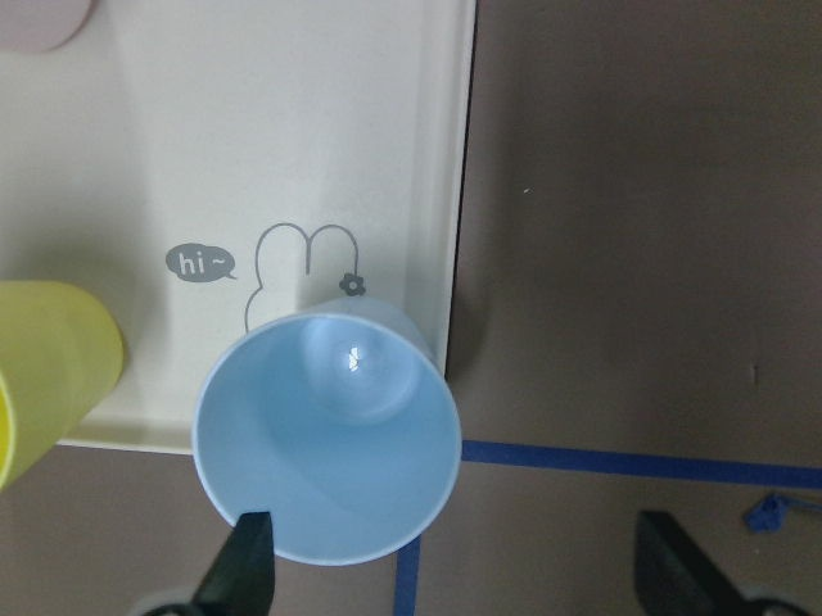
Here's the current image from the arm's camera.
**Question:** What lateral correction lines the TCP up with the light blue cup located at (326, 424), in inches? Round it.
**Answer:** The lateral move that lines the hand up with the light blue cup located at (326, 424) is 2 inches to the left.

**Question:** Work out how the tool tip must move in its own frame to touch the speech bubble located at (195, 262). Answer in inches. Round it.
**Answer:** Using the gripper's own axes, the move from the fingertips to the speech bubble located at (195, 262) is 4 inches to the left, 3 inches up and 4 inches forward.

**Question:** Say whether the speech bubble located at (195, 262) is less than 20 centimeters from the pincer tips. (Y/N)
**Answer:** Y

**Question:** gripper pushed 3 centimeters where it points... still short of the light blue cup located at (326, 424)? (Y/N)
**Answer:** Y

